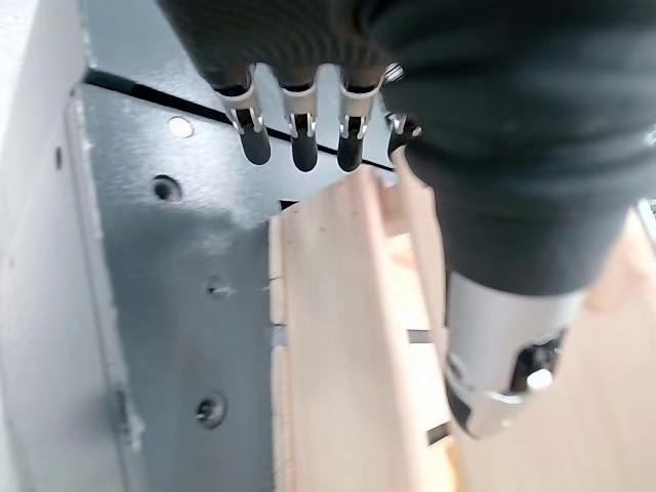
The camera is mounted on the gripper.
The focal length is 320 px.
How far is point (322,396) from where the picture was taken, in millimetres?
Around 152 millimetres.
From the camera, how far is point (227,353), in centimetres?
Around 16.0 centimetres.
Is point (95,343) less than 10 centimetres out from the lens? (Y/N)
N.
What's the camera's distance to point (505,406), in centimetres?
Around 7.9 centimetres.
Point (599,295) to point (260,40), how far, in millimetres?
Around 111 millimetres.
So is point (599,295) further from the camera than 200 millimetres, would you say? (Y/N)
N.
